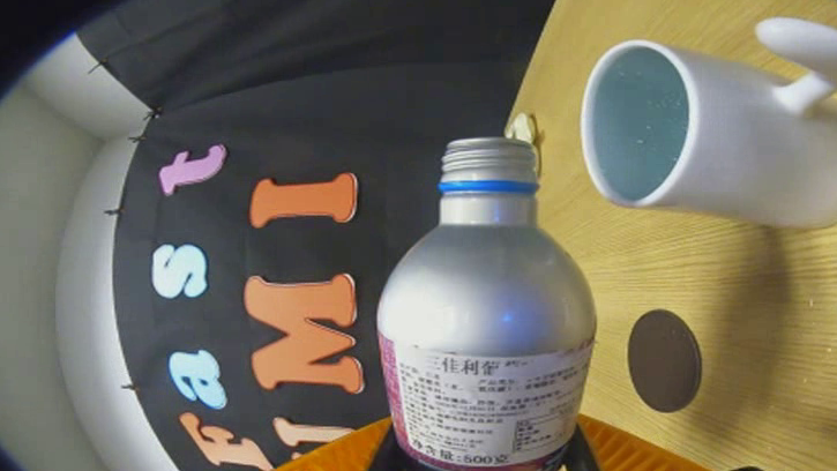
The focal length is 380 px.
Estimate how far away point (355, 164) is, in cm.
91.4
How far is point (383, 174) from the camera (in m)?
0.92
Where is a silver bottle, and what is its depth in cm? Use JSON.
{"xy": [485, 301], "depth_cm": 9.1}
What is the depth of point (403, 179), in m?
0.93
